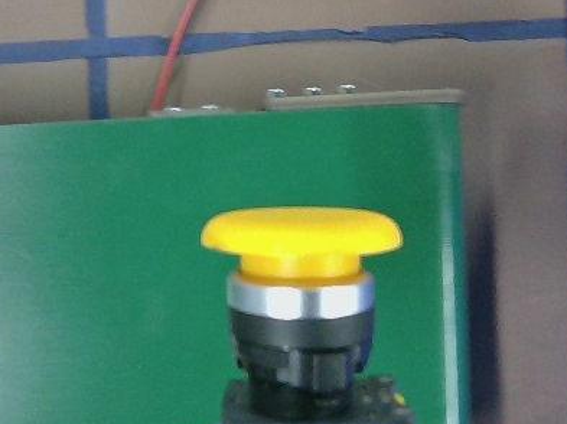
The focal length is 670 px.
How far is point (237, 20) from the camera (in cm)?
33.3
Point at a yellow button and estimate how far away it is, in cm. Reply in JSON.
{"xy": [289, 243], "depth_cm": 13.2}
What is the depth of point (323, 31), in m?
0.334
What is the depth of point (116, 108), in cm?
33.2
